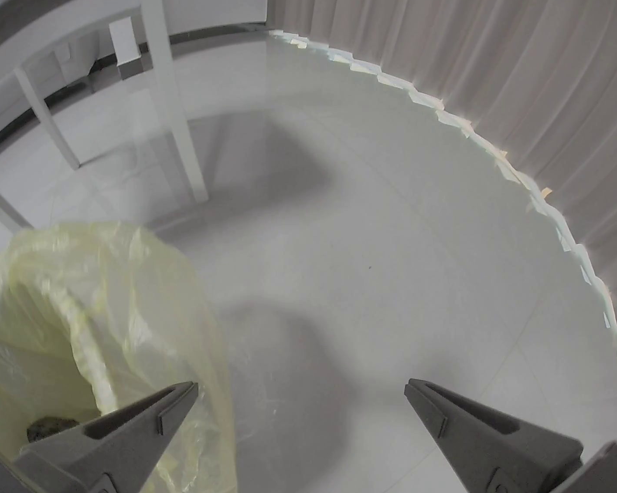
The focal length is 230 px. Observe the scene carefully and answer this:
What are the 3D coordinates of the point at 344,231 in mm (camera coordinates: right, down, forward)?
(69, -29, 434)

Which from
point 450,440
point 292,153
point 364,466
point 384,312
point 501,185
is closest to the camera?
point 450,440

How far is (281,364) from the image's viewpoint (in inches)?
11.46

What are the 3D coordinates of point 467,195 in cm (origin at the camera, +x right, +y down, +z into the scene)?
(45.3, -15.4, 57.1)

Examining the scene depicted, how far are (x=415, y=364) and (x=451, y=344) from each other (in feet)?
0.276

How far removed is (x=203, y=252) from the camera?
1.221 ft

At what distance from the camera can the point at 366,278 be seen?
0.383 meters

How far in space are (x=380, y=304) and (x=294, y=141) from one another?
1.510 ft

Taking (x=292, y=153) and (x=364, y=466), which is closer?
(x=364, y=466)

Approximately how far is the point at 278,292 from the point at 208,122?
0.572m

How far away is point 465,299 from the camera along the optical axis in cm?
38.7

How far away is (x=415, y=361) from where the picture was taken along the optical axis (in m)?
0.313

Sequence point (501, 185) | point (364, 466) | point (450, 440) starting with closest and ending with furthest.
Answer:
point (450, 440), point (364, 466), point (501, 185)

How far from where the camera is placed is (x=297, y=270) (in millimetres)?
375

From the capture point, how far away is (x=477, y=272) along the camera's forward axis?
16.83 inches

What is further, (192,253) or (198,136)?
(198,136)

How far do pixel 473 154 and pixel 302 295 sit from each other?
878 millimetres

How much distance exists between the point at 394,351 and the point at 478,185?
2.043 ft

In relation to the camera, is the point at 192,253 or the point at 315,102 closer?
the point at 192,253

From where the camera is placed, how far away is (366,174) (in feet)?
1.768

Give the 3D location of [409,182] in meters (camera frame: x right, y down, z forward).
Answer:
(0.259, -0.168, 0.551)

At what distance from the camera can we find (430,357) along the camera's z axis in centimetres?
31.9

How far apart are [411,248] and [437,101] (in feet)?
3.157
